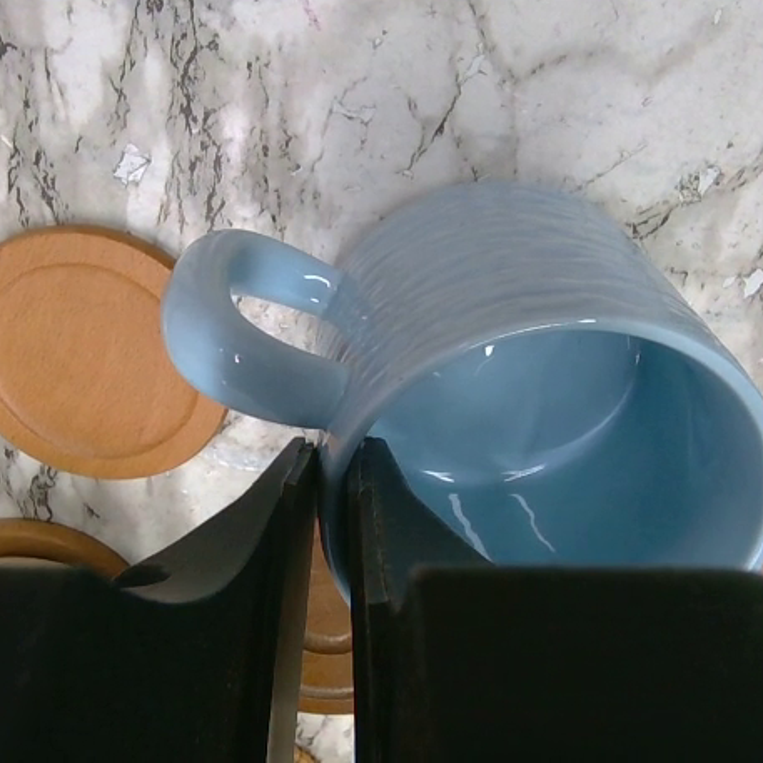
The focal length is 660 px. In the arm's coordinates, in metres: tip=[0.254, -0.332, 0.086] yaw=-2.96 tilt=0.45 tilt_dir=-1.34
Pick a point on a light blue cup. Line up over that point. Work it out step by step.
Light blue cup: at (555, 403)
Going straight down, the gripper lands at: (335, 452)
Offset right in the picture: about 0.059 m
Offset up in the picture: about -0.004 m
Picture right, in the arm's axes = (cos(yaw), sin(yaw)) = (cos(-2.96), sin(-2.96)) = (-0.984, -0.181)
Picture up, in the arm's axes = (-sin(yaw), cos(yaw)) = (0.181, -0.984)
Move = offset right * picture right + offset up * picture up = 0.059 * (-0.984, -0.181) + (-0.004) * (0.181, -0.984) = (-0.059, -0.007) m
Target = tip + move = (0.254, -0.332) + (-0.059, -0.007) = (0.195, -0.339) m
Length of the move = sqrt((-0.059)^2 + (-0.007)^2) = 0.059 m
Lined up before the move (within 0.02 m)? 0.059 >= 0.02, so no
